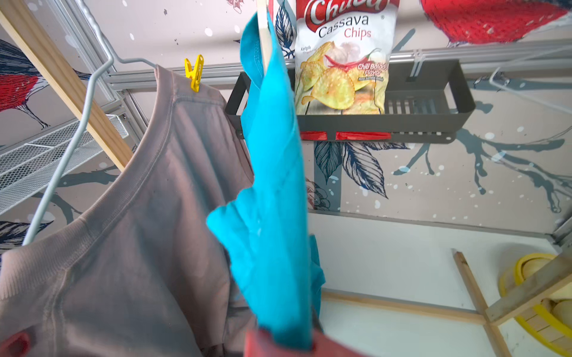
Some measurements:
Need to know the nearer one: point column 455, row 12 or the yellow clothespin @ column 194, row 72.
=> the yellow clothespin @ column 194, row 72
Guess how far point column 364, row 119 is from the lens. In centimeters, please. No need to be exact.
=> 32 centimeters
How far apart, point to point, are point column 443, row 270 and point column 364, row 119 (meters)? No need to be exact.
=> 0.43 meters
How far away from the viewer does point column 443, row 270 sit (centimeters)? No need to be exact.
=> 49 centimeters
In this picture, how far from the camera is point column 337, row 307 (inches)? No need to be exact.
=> 18 inches
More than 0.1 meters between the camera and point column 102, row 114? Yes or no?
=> yes
